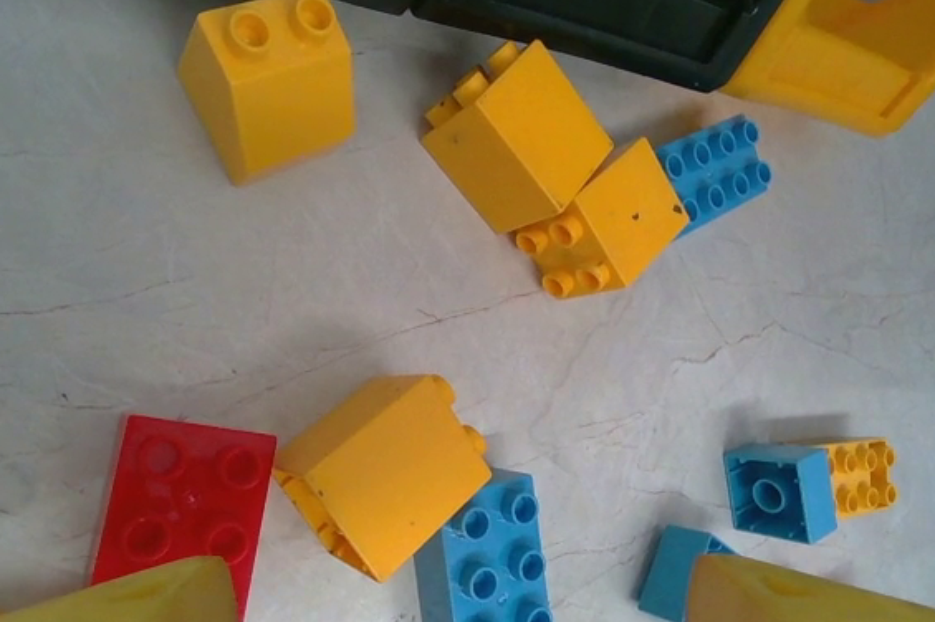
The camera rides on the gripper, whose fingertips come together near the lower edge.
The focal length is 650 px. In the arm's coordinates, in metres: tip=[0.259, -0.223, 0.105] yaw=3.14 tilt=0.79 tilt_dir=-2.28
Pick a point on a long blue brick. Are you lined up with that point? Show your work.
Long blue brick: pixel (489, 601)
Going straight down, the gripper lands at: (269, 519)
Error right in the picture ≈ 0.050 m
Error up in the picture ≈ -0.023 m
Picture right, in the arm's axes = (cos(yaw), sin(yaw)) = (cos(3.14), sin(3.14)) = (-1.000, 0.002)
Picture up, in the arm's axes = (-sin(yaw), cos(yaw)) = (-0.002, -1.000)
Move = error right · picture right + error up · picture up = 0.050 · (-1.000, 0.002) + (-0.023) · (-0.002, -1.000) = (-0.050, 0.023) m
Goal = tip + move = (0.259, -0.223) + (-0.050, 0.023) = (0.209, -0.200) m
Distance to move = √((-0.050)² + 0.023²) = 0.055 m
Lined up (within 0.02 m)? 0.055 ≥ 0.02, so no
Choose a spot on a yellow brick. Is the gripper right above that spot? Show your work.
Yellow brick: pixel (384, 468)
Going straight down, the gripper lands at: (269, 519)
Error right in the picture ≈ 0.016 m
Error up in the picture ≈ 0.014 m
Picture right, in the arm's axes = (cos(yaw), sin(yaw)) = (cos(3.14), sin(3.14)) = (-1.000, 0.002)
Picture up, in the arm's axes = (-sin(yaw), cos(yaw)) = (-0.002, -1.000)
Move = error right · picture right + error up · picture up = 0.016 · (-1.000, 0.002) + 0.014 · (-0.002, -1.000) = (-0.016, -0.014) m
Goal = tip + move = (0.259, -0.223) + (-0.016, -0.014) = (0.243, -0.237) m
Distance to move = √((-0.016)² + (-0.014)²) = 0.021 m
Lined up (within 0.02 m)? 0.021 ≥ 0.02, so no
